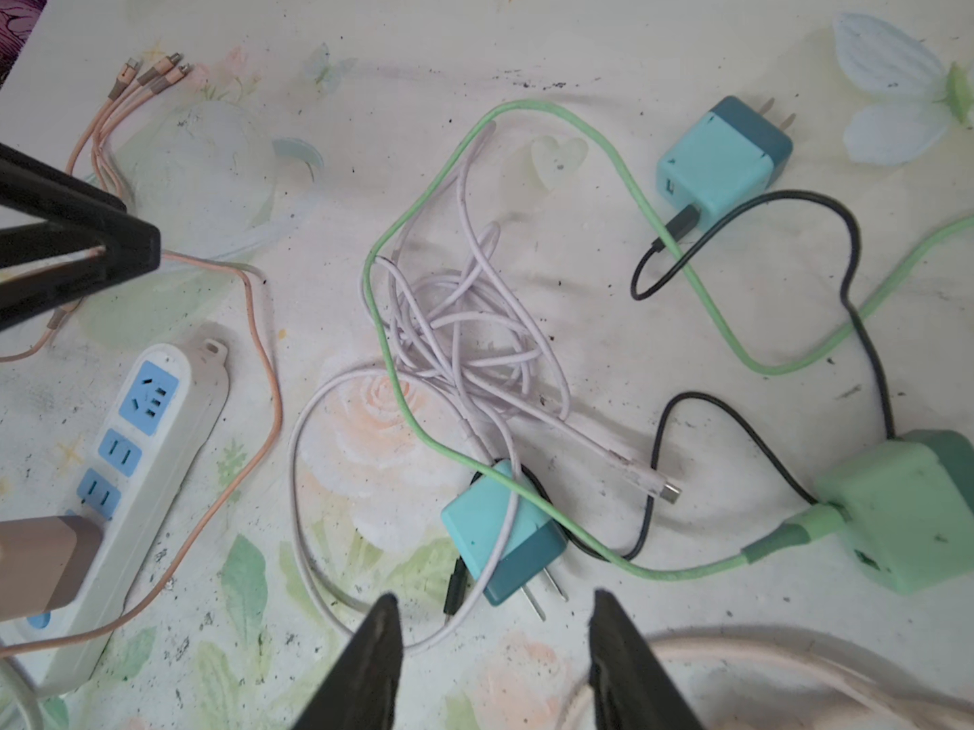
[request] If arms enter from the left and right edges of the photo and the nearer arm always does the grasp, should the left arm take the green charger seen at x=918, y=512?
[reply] no
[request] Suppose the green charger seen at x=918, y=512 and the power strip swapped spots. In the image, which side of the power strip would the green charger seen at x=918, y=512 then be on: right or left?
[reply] left
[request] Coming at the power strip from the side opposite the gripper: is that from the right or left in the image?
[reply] left
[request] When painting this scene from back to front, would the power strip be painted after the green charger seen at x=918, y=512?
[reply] no
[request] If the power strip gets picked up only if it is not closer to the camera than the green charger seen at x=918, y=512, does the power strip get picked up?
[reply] yes
